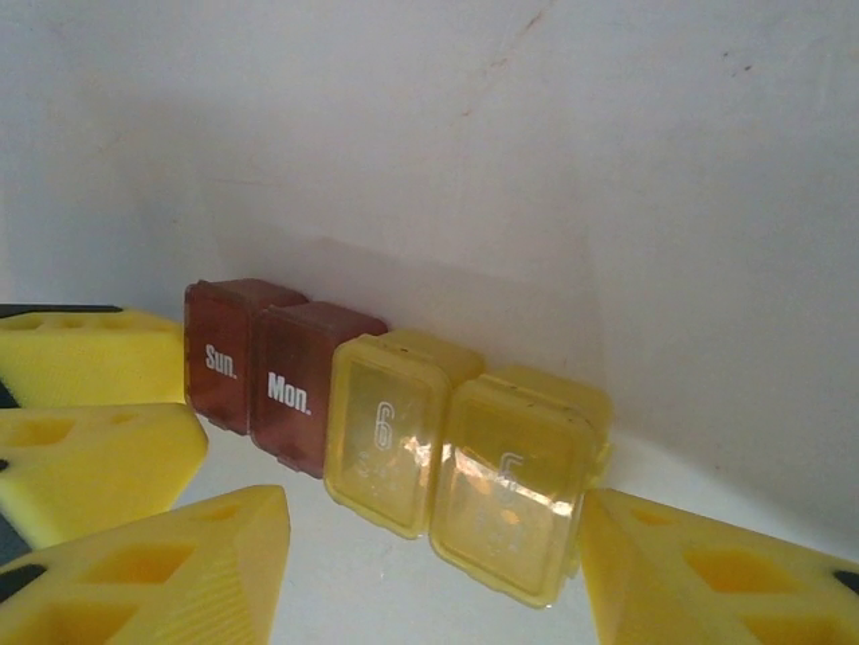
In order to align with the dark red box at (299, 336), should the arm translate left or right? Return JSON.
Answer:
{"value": "left"}
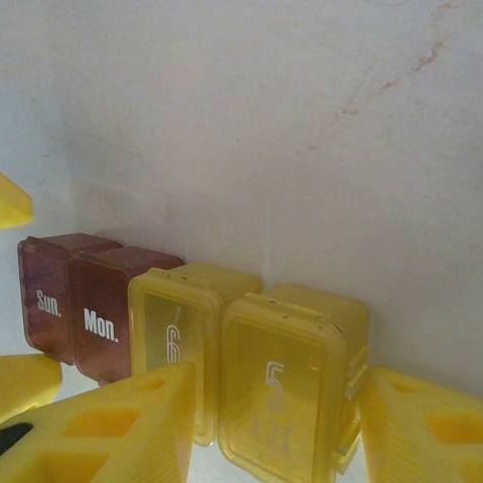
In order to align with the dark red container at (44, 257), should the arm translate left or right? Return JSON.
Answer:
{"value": "left"}
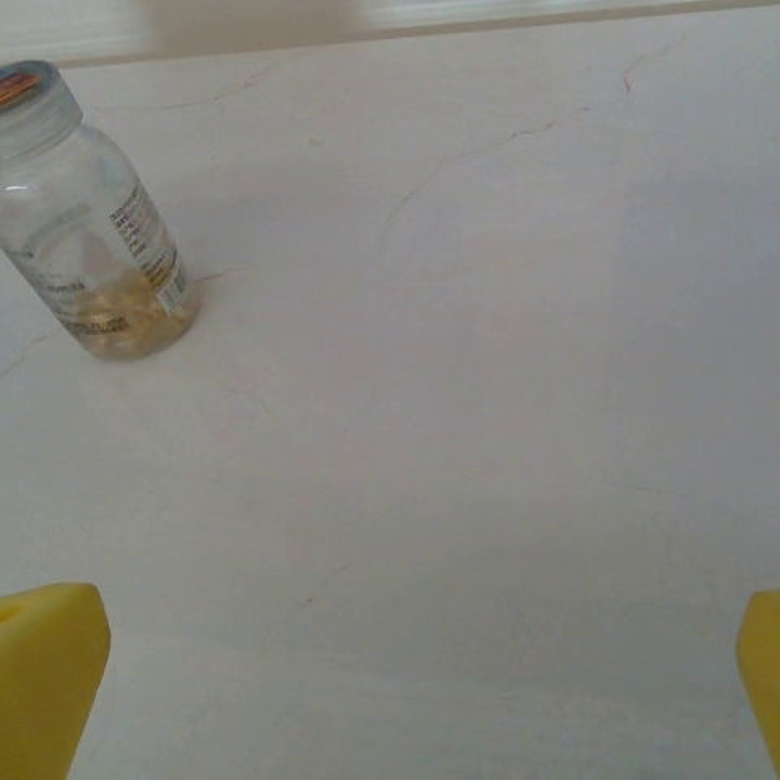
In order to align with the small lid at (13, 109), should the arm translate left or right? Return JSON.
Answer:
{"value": "left"}
